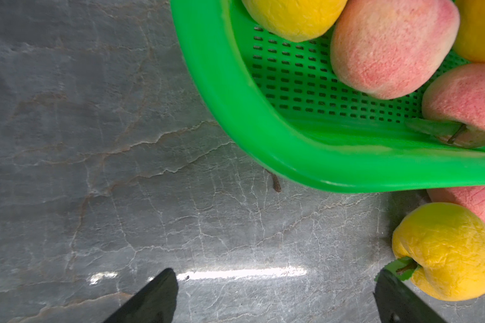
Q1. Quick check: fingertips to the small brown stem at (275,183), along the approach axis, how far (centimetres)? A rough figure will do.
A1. 8 cm

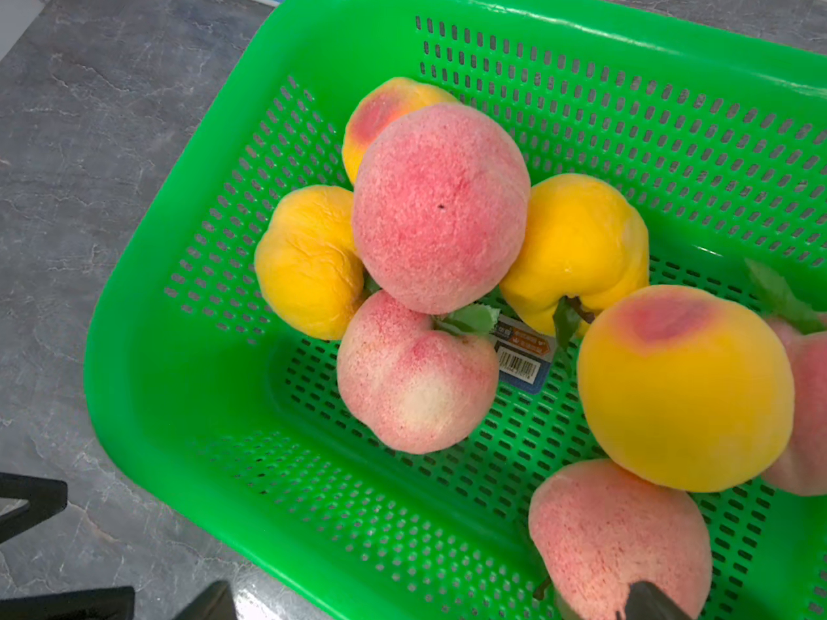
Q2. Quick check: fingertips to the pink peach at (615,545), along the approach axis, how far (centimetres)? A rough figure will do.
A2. 6 cm

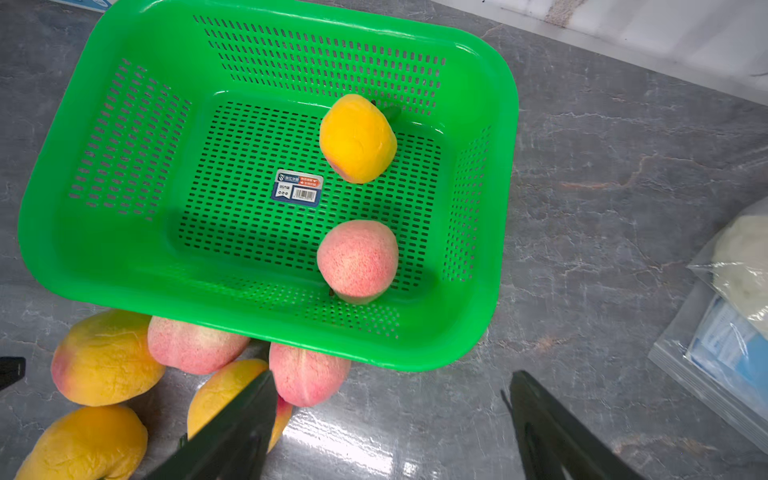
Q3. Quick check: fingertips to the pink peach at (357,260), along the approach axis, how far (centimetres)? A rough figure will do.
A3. 13 cm

